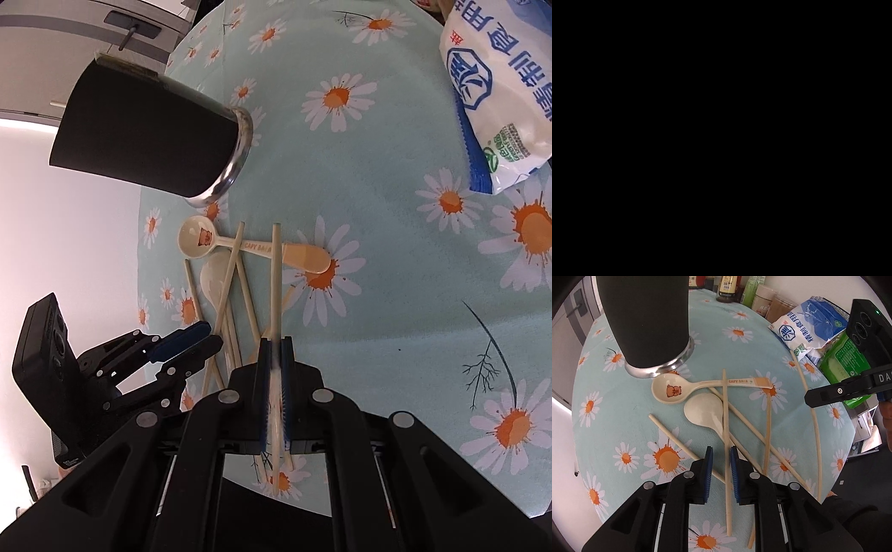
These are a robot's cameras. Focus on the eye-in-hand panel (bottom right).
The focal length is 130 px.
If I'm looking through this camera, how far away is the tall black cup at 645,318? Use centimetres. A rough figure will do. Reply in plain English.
The tall black cup at 645,318 appears at a camera distance of 8 centimeters.
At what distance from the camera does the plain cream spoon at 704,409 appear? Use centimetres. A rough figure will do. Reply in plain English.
In camera coordinates, the plain cream spoon at 704,409 has a depth of 14 centimeters.
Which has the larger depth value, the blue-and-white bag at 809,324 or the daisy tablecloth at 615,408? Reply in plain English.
As for the blue-and-white bag at 809,324 and the daisy tablecloth at 615,408, the farther away is the blue-and-white bag.
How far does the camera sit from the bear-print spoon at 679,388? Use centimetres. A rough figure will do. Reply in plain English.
In this image, the depth of the bear-print spoon at 679,388 is roughly 15 centimeters.
